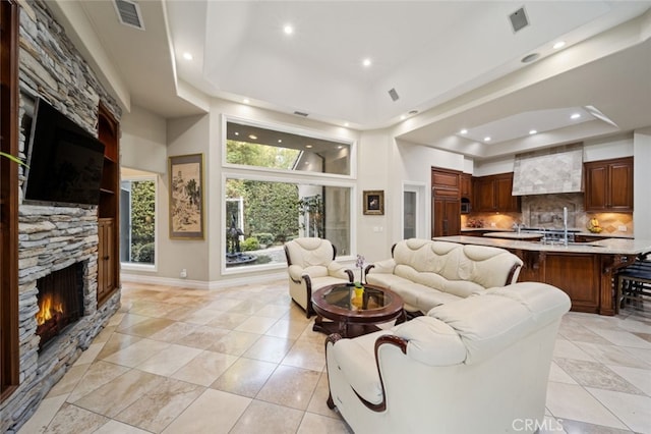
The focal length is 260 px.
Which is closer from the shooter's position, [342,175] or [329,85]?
[329,85]

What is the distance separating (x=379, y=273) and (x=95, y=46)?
441 centimetres

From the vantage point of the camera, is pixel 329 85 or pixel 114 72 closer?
pixel 114 72

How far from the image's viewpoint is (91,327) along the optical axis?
276 cm

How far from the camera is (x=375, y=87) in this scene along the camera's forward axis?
5.18m

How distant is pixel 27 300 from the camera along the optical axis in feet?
5.95

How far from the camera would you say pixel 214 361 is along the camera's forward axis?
242 centimetres

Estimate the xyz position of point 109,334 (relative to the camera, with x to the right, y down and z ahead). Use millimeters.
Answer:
(-2496, 1356, 2947)

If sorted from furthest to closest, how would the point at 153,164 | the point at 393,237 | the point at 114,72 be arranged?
the point at 393,237 > the point at 153,164 > the point at 114,72

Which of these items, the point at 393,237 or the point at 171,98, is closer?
the point at 171,98

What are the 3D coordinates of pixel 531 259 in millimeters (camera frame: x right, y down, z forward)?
(3266, 669, 4047)

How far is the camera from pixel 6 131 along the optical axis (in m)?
1.62

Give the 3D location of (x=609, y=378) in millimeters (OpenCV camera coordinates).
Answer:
(2375, 1347, 2133)

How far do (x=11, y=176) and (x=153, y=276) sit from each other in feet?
12.8

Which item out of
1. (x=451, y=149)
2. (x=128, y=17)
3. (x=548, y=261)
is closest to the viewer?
(x=128, y=17)

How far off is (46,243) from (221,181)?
289cm

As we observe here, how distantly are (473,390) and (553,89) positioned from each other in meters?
4.49

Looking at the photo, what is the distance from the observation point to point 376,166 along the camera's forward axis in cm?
623

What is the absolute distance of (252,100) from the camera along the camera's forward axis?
4707 mm

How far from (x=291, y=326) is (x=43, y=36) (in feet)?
11.5

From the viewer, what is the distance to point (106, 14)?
2.39 meters

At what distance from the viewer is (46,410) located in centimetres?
184

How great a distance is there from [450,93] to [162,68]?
4.40 m
